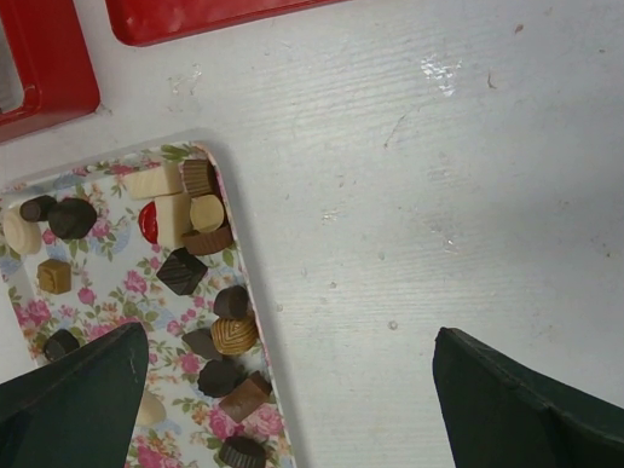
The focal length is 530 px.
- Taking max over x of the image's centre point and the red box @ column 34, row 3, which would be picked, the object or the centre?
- The centre.
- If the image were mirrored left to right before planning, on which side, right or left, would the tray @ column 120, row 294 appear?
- Right.
